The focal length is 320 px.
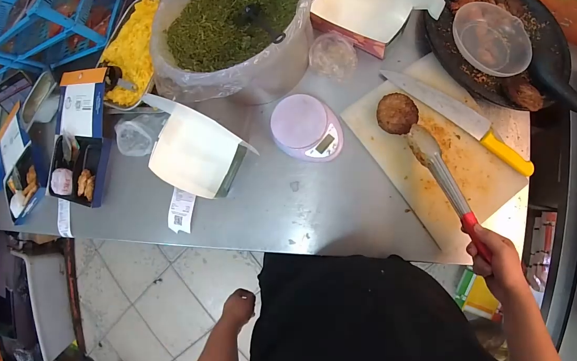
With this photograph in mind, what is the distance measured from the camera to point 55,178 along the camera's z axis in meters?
0.720

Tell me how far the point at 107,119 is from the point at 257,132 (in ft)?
1.292

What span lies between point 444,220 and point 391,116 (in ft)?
0.755

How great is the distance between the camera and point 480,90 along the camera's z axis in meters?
0.538

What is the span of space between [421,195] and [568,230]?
0.398m

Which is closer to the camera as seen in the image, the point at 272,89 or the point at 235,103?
the point at 272,89

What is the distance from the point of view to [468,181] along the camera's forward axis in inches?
22.90

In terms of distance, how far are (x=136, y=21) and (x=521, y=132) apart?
3.084ft

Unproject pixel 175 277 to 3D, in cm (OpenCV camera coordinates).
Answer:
(-63.3, 49.3, 163.3)

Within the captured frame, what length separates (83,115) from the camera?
27.69 inches

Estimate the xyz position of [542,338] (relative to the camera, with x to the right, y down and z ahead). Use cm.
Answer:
(38.1, 22.4, 32.9)

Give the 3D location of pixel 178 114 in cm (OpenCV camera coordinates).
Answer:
(-23.4, -14.7, 64.9)

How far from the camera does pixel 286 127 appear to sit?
2.060ft

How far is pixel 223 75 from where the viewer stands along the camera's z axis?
450 millimetres

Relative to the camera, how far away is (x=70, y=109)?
71.1 centimetres

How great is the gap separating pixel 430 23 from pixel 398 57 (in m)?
0.108

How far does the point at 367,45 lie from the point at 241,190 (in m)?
0.395

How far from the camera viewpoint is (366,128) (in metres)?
0.619

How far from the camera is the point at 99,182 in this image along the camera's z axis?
0.724m
